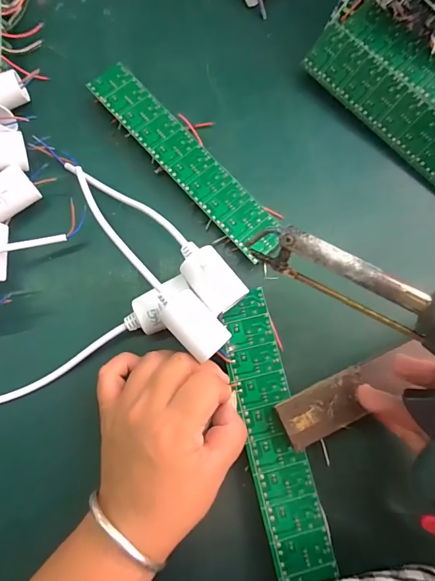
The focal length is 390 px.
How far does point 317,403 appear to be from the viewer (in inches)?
10.25

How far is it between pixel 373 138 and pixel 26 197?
11.03 inches

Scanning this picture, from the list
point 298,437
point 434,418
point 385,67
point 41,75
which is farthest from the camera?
point 41,75

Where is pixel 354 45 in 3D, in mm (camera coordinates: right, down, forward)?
(108, -192, 302)

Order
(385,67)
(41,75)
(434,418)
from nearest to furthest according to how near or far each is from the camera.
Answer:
(434,418) → (385,67) → (41,75)

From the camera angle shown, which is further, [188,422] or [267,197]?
[267,197]

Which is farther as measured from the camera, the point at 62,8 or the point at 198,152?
the point at 62,8

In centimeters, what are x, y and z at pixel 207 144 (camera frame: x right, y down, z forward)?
(-0.8, -12.2, 32.3)

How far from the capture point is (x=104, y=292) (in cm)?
29.6

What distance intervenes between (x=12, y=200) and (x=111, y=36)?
0.177 m

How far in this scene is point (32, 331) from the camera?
0.300 meters

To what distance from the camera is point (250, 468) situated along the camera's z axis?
10.49 inches

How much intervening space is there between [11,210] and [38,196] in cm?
2.3

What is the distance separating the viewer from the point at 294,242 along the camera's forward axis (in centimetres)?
21.9

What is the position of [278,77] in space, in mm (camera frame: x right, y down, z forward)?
(52, -183, 331)

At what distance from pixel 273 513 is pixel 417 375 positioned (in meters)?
0.129

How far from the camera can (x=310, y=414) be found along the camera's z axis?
10.21 inches

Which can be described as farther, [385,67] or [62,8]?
[62,8]

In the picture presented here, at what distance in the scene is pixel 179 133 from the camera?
310 millimetres

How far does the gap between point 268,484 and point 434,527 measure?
0.318ft

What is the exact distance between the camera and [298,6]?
0.339m

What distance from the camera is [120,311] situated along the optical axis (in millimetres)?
291

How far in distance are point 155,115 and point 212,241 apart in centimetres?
11.4
